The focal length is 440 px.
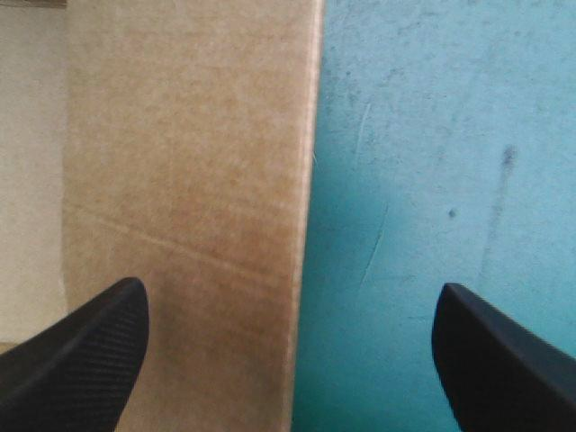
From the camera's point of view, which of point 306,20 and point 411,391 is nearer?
point 306,20

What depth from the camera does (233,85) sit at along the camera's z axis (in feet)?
0.376

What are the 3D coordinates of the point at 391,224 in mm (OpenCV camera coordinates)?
(53, 15, 225)

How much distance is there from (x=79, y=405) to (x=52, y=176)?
176 millimetres

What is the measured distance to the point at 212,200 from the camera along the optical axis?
122 millimetres

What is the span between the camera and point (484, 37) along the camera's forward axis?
215mm

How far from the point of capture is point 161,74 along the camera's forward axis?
0.131 m

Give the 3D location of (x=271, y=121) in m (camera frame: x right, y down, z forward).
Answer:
(-0.004, -0.018, 0.108)

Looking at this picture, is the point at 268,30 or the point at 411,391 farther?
the point at 411,391

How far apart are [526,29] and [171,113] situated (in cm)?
17.8

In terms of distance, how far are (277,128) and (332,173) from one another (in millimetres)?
121

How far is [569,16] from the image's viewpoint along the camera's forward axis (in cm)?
21.1

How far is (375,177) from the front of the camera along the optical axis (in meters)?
0.224

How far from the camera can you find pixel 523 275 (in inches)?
8.72

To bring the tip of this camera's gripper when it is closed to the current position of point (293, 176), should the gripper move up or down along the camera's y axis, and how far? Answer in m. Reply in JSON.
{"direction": "up", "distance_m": 0.036}

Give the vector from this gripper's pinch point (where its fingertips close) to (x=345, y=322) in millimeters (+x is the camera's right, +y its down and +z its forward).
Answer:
(29, 34, 109)

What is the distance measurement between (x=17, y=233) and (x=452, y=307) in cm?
22.3

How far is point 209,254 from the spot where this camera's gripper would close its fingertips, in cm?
2.8

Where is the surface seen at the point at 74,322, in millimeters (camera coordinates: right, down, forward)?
(-44, 26, 92)

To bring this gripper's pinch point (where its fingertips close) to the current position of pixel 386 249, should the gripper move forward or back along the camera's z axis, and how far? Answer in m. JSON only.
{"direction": "forward", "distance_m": 0.104}

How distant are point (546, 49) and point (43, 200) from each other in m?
0.262

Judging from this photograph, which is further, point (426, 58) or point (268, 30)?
point (426, 58)

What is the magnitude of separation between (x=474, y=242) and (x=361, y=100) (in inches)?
3.56

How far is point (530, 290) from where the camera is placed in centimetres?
22.2

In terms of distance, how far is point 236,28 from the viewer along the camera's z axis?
113mm
